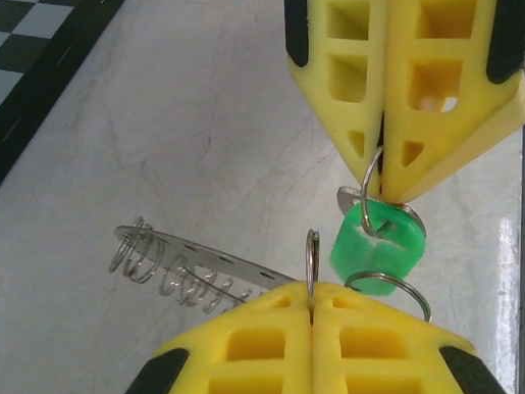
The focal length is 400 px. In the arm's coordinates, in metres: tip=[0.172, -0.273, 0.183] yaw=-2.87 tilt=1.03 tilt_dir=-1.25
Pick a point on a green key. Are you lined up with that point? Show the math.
Green key: at (392, 254)
Going straight down, the gripper lands at: (334, 369)
Error right in the picture ≈ 0.020 m
Error up in the picture ≈ 0.012 m
Picture right, in the arm's axes = (cos(yaw), sin(yaw)) = (cos(-2.87), sin(-2.87)) = (-0.963, -0.268)
Picture up, in the arm's axes = (-sin(yaw), cos(yaw)) = (0.268, -0.963)
Move = error right × picture right + error up × picture up = 0.020 × (-0.963, -0.268) + 0.012 × (0.268, -0.963) = (-0.016, -0.017) m
New position = tip + move = (0.172, -0.273) + (-0.016, -0.017) = (0.156, -0.290) m
Distance to move = √((-0.016)² + (-0.017)²) = 0.023 m
Lined up (within 0.02 m)? 0.023 ≥ 0.02, so no
